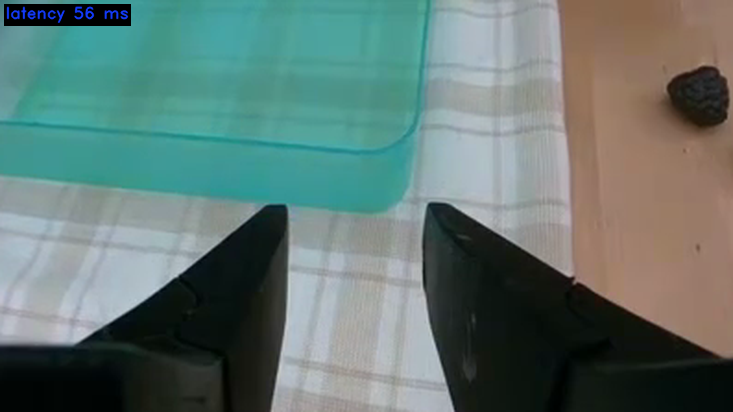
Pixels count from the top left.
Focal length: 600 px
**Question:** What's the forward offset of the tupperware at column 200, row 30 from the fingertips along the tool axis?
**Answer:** 26.2cm.

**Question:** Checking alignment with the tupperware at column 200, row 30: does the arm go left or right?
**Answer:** Left.

